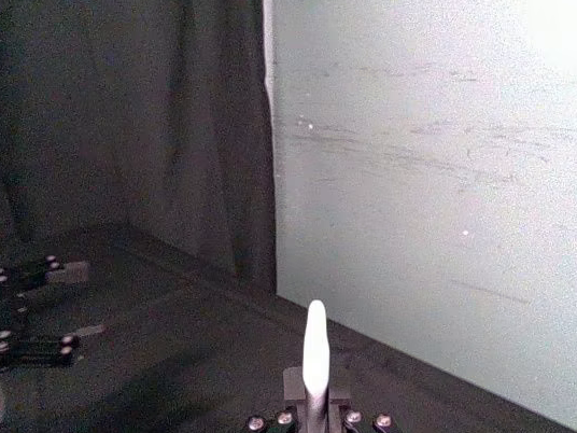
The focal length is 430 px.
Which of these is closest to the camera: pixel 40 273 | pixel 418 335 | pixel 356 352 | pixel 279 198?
pixel 40 273

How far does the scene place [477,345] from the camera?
28.71 inches

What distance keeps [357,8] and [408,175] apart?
0.293 meters

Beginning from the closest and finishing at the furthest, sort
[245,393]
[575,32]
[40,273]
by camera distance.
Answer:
[40,273] → [245,393] → [575,32]

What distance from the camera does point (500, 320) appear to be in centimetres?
69.2

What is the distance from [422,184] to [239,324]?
0.399 metres

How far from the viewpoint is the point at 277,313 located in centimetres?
53.3

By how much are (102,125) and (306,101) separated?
1.261 feet

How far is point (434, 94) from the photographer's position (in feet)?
2.191

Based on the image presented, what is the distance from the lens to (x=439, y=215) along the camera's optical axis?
2.341ft

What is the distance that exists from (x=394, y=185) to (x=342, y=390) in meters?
0.642

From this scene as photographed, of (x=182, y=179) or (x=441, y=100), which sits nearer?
(x=441, y=100)

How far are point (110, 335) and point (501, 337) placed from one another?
602 millimetres

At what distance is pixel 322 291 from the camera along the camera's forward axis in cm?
93.2

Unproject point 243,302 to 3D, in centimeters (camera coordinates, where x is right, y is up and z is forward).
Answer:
(-5.9, -11.3, 56.0)

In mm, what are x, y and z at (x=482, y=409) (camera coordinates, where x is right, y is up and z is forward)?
(176, -176, 381)

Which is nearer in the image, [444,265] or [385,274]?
[444,265]

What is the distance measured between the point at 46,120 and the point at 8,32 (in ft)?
0.458

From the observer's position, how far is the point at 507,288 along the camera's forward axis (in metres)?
0.671

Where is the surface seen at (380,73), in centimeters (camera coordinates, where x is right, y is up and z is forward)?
(15.5, 24.0, 71.7)

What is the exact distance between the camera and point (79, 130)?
2.477ft

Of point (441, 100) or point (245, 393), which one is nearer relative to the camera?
point (245, 393)

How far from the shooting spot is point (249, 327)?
505mm
